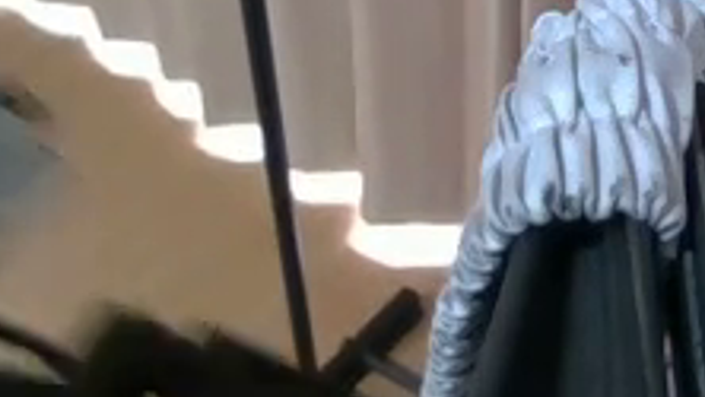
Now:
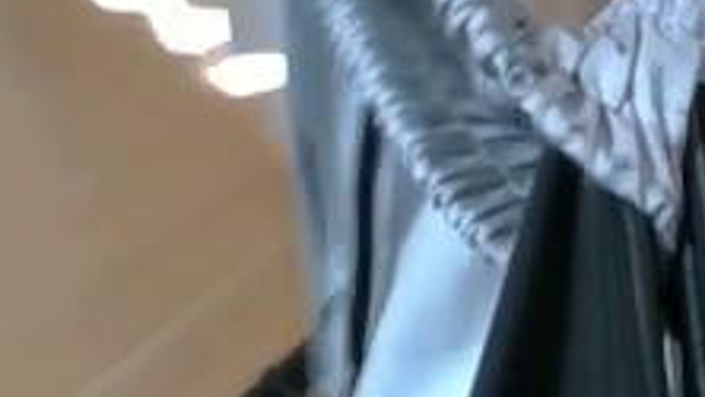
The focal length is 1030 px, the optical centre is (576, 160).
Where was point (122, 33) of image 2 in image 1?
[129, 95]
